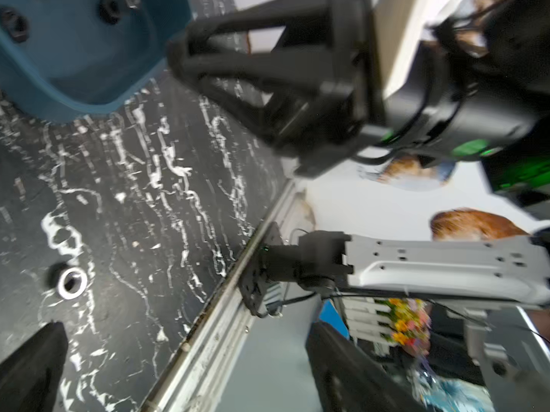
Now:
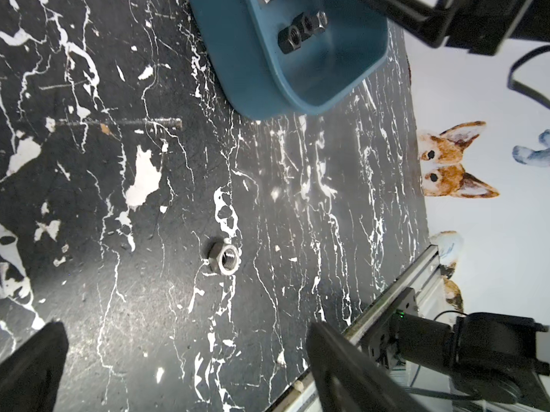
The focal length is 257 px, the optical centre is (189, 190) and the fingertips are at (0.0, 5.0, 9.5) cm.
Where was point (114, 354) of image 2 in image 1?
out of view
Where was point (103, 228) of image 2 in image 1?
out of view
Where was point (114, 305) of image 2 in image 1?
out of view
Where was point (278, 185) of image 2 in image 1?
[122, 185]
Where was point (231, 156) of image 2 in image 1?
[55, 176]
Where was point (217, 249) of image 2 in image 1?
[57, 277]
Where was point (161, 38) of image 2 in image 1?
out of view
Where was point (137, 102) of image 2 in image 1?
out of view
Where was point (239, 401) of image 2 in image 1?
[123, 394]
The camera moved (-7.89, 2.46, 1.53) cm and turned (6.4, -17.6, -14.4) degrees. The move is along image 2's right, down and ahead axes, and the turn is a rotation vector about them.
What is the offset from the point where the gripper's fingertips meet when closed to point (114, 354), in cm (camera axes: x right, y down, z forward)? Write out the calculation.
Match in image 1: out of view, so can't triangulate
Depth ≈ 16.5 cm
Right of the camera ≈ -4.8 cm
Down from the camera ≈ 9.9 cm
Offset = (right, down, depth) - fingertips = (-4.8, 9.9, 16.5) - (0.0, 5.0, 9.5) = (-4.8, 4.9, 7.0) cm
Between the fingers? no
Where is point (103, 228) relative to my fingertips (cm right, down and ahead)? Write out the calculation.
Match in image 1: out of view, so can't triangulate
Depth ≈ 16.6 cm
Right of the camera ≈ -5.6 cm
Down from the camera ≈ 2.3 cm
Offset = (right, down, depth) - fingertips = (-5.6, 2.3, 16.6) - (0.0, 5.0, 9.5) = (-5.6, -2.7, 7.1) cm
Between the fingers? no
